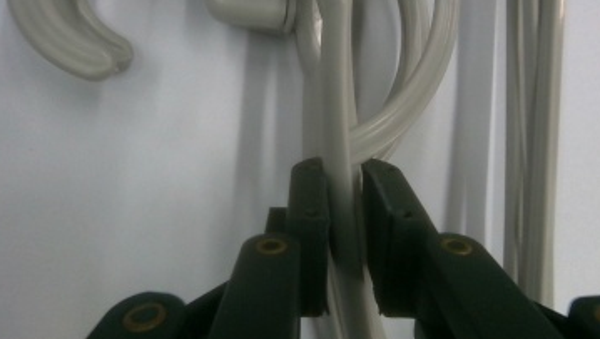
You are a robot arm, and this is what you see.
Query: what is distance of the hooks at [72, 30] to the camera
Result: approx. 11.6 centimeters
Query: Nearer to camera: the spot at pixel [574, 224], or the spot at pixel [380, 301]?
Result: the spot at pixel [380, 301]
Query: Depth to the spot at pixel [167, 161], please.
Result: approx. 12.7 centimeters
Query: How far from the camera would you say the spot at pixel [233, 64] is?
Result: approx. 13.6 centimeters
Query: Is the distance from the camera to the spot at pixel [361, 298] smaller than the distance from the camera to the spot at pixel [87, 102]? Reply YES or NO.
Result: YES
